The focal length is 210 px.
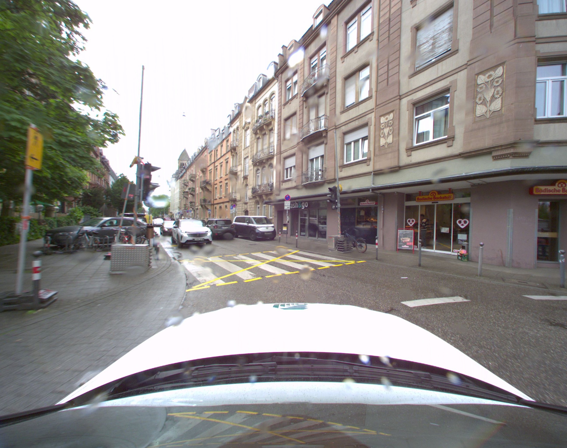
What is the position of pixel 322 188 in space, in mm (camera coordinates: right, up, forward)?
(2535, 2442, 15160)

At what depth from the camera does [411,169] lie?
10.2 meters

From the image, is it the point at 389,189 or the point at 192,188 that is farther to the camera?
the point at 192,188

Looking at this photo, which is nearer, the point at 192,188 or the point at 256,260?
the point at 256,260

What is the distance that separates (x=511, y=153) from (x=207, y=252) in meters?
12.8

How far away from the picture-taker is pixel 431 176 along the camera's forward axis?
31.0 ft

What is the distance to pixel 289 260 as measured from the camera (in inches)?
322

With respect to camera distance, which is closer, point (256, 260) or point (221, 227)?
point (256, 260)

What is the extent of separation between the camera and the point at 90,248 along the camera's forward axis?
355 inches

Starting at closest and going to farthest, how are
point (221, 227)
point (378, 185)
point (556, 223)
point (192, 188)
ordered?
1. point (556, 223)
2. point (378, 185)
3. point (221, 227)
4. point (192, 188)

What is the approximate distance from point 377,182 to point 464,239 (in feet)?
15.4

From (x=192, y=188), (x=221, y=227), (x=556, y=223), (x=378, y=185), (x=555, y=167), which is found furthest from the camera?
(x=192, y=188)

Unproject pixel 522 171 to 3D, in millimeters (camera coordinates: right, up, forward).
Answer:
(7178, 1533, 6479)

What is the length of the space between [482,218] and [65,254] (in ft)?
53.2

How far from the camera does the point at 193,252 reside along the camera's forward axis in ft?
35.6

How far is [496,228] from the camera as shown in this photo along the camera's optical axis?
7.61 metres

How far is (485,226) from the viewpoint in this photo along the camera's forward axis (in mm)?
7858

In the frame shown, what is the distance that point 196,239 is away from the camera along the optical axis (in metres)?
12.0

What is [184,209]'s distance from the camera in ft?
191

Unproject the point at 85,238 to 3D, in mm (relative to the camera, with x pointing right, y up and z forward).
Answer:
(-8572, -657, 9013)

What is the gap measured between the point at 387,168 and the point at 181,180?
2377 inches

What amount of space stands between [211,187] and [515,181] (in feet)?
128

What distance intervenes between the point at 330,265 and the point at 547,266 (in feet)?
25.2
